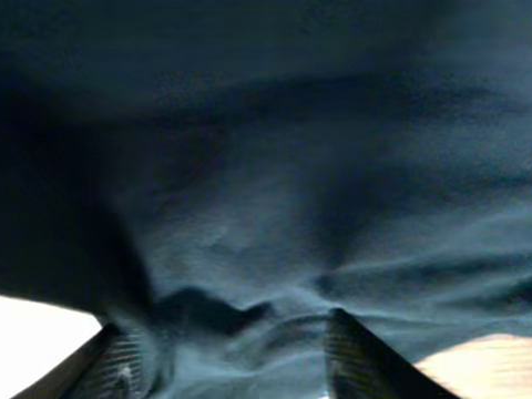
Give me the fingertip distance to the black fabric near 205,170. 0.044 m away.
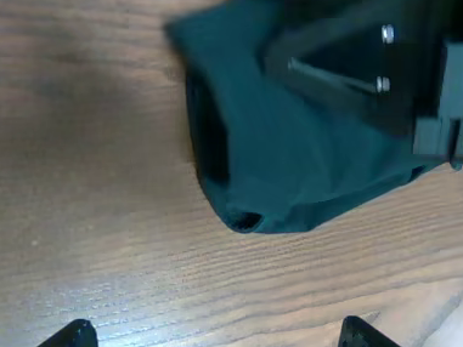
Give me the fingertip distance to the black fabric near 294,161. 0.172 m away.
